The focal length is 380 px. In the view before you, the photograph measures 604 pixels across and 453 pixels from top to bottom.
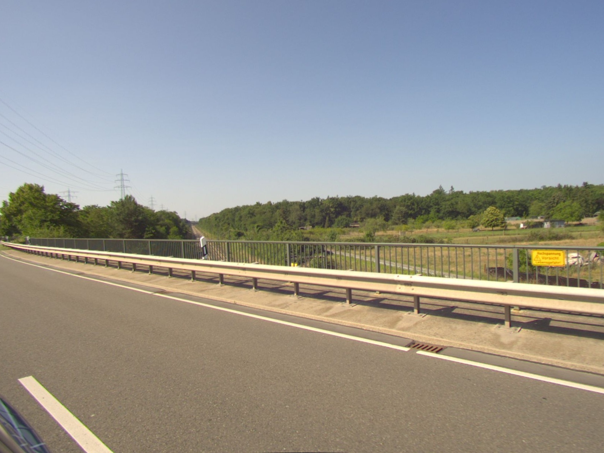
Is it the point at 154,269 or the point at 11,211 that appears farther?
the point at 11,211

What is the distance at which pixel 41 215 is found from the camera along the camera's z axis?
54321 mm

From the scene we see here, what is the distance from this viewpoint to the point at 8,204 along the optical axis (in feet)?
198

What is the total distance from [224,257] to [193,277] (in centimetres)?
133

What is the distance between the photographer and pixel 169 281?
1197 centimetres

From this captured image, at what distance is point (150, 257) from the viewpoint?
14.3 m

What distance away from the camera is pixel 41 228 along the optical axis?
169 ft

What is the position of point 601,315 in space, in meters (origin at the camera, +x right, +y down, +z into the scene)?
(3.34, 0.96, 4.17)

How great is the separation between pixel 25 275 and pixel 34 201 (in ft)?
150

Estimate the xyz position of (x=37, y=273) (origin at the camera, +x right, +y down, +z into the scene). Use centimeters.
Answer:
(-1236, 212, 1775)

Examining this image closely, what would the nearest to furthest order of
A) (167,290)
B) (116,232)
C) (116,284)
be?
(167,290), (116,284), (116,232)

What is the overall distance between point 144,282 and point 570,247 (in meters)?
79.8

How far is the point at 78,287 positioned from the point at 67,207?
5183 centimetres

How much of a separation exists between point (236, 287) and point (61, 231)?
154ft

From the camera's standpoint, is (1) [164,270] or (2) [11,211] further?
(2) [11,211]

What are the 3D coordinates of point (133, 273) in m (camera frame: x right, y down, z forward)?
(-6.52, 1.78, 14.67)

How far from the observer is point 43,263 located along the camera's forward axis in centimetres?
2259

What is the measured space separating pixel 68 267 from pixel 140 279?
9253 mm

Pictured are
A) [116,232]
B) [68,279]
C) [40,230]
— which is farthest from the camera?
[116,232]

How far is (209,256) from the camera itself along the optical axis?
11439 millimetres

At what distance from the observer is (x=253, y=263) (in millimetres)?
10034

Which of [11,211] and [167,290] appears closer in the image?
[167,290]

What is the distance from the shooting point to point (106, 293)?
1077 cm
